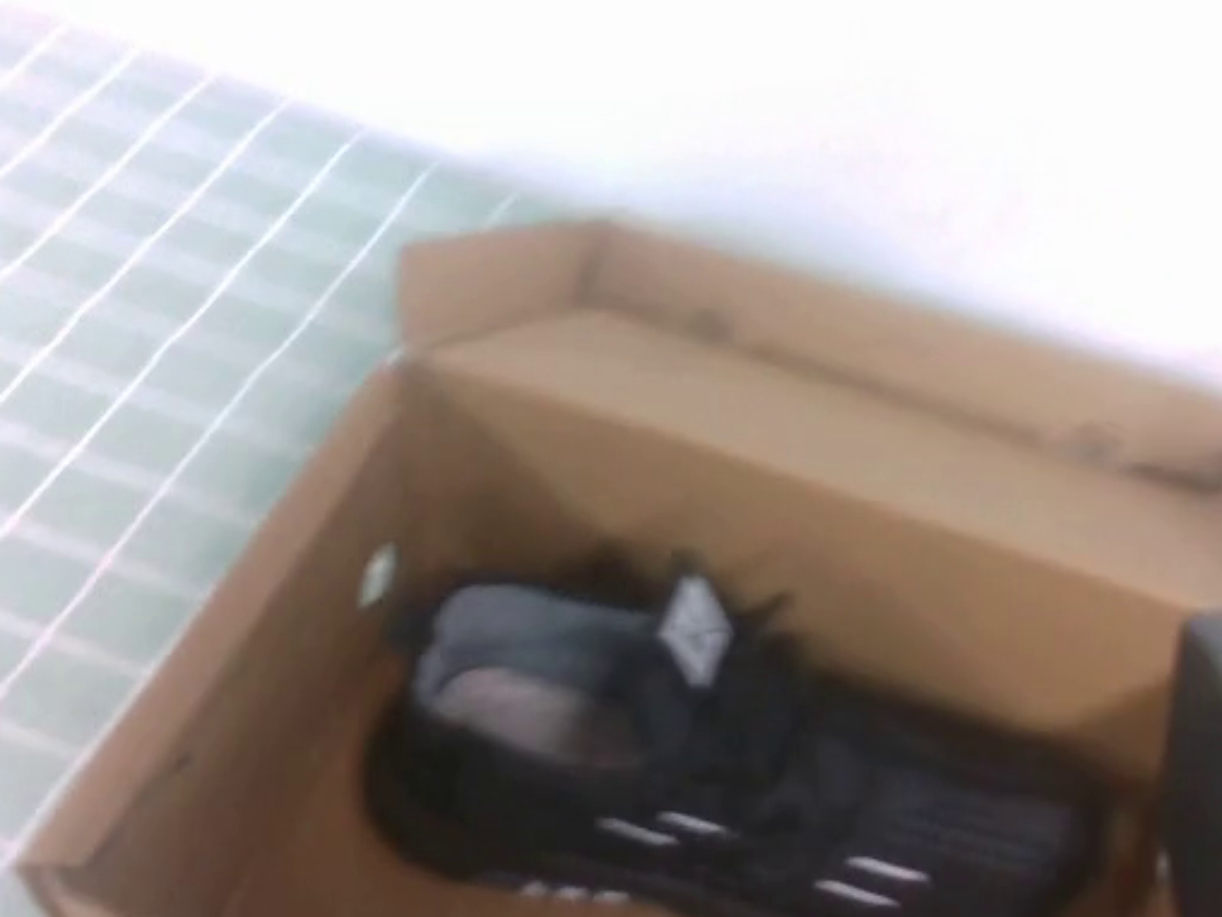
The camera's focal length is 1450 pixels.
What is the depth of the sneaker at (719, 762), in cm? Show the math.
Physical span ≈ 29.0 cm
Endpoints: (410, 685), (1098, 858)
Span in the image = √((1098 − 410)² + (858 − 685)²) = 709 px
Depth = focal length × physical span / span in the image = 1450 × 29.0 / 709 = 59.3 cm
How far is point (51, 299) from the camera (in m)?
0.799
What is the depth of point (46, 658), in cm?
67.3
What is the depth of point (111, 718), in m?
0.650
